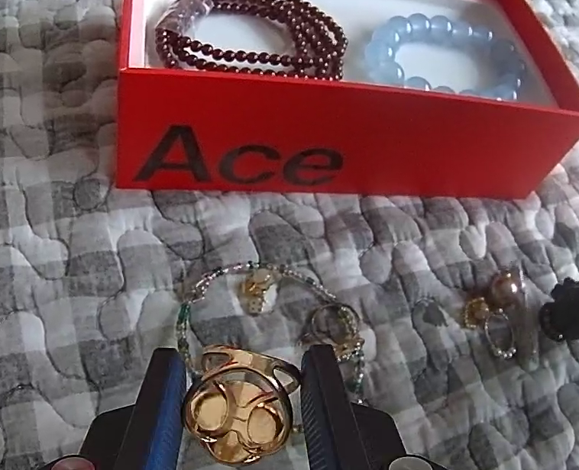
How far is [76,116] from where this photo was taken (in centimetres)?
20.6

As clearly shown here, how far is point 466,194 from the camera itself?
9.28 inches

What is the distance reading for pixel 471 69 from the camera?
22.7 cm

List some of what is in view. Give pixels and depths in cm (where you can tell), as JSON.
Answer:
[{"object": "dark red bead bracelet", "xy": [247, 32]}, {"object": "gold ring", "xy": [240, 406]}, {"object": "grey checked quilt", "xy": [3, 123], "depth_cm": 19.7}, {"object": "pale blue bead bracelet", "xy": [446, 55]}, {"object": "red box", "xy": [347, 146], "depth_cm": 19.5}]

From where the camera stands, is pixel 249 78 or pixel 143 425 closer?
pixel 143 425

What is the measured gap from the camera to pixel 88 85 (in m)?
0.219

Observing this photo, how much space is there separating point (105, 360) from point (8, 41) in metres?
0.154

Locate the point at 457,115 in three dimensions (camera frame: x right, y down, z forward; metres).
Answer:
(0.058, -0.041, 0.187)

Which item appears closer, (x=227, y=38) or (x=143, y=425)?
(x=143, y=425)

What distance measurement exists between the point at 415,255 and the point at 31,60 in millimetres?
179

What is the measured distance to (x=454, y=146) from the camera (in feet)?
0.667

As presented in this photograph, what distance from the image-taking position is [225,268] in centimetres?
18.7

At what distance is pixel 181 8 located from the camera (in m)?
0.194

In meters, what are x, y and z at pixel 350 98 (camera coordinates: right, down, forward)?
(0.019, -0.043, 0.173)

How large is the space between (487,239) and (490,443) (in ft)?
0.283

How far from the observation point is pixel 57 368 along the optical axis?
0.156 m

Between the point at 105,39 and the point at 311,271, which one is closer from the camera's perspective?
the point at 311,271

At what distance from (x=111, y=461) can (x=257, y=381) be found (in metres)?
0.040
